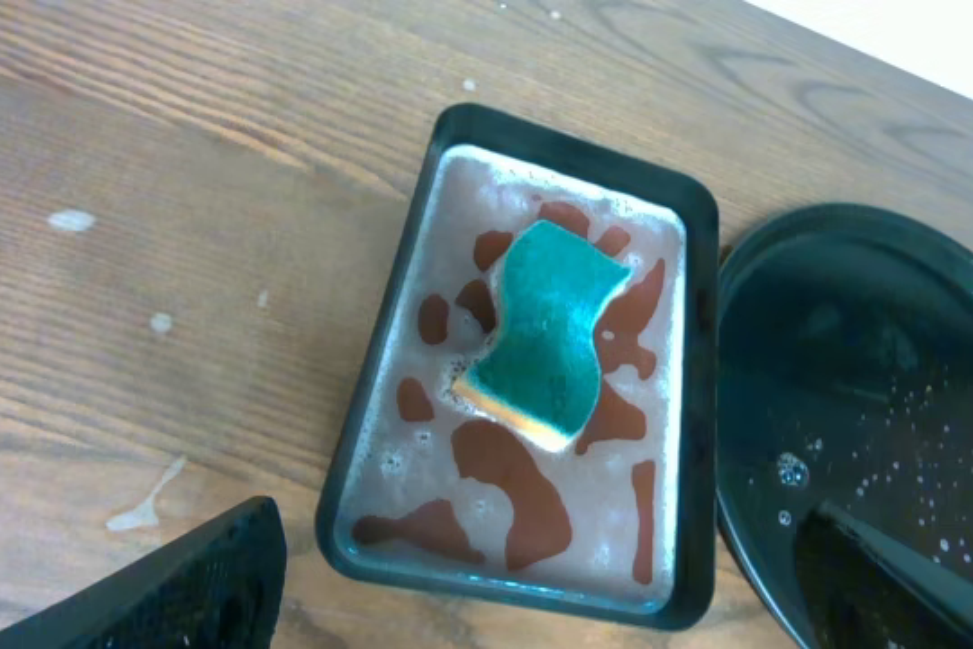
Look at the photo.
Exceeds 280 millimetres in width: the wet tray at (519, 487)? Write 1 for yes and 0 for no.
0
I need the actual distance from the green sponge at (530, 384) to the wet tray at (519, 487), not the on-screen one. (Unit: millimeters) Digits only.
52
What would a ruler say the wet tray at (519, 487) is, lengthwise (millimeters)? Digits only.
264
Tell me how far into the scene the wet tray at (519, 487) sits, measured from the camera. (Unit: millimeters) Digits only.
297
